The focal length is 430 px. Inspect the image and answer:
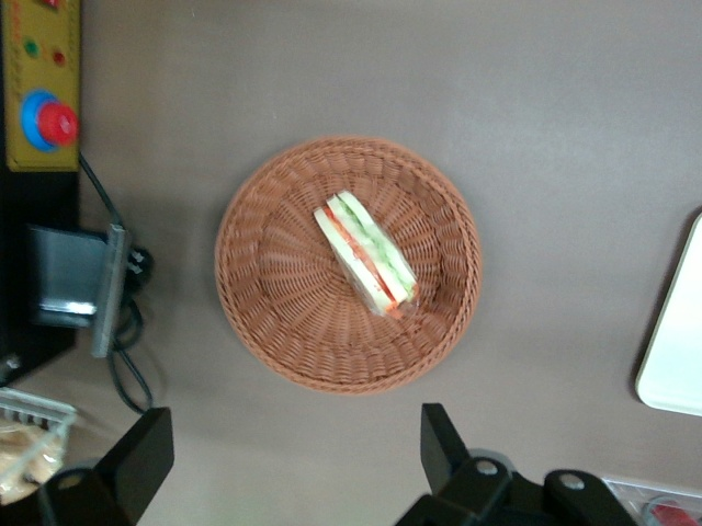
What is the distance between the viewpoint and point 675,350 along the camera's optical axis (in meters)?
0.53

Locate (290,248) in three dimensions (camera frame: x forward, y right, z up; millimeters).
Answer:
(507, -76, 24)

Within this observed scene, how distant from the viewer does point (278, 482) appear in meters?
0.60

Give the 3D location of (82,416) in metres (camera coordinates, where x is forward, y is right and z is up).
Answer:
(0.590, -0.379, -0.207)

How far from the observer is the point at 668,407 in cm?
54.4

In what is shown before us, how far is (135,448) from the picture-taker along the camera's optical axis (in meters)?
0.12

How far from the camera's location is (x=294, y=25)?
1.537 feet

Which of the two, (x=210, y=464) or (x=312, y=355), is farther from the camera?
(x=210, y=464)

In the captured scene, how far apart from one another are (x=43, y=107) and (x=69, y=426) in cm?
42.6

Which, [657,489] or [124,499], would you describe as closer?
[124,499]

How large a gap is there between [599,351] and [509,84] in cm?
34.6

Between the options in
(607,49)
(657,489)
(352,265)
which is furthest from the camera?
(657,489)

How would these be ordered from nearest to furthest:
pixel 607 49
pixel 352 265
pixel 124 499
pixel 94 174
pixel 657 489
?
1. pixel 124 499
2. pixel 352 265
3. pixel 607 49
4. pixel 94 174
5. pixel 657 489

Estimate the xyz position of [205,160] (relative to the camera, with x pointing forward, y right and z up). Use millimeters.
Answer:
(504, -176, 129)

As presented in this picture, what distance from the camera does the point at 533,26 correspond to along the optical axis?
45.9 centimetres

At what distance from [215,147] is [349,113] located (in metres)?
0.16

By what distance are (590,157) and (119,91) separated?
0.55 meters

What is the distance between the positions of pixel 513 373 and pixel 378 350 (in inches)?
7.09

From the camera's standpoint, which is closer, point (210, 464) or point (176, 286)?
point (176, 286)

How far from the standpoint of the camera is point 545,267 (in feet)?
1.70

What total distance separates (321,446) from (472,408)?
21.0cm

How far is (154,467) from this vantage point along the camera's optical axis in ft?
0.42

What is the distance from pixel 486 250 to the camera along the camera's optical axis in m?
0.51
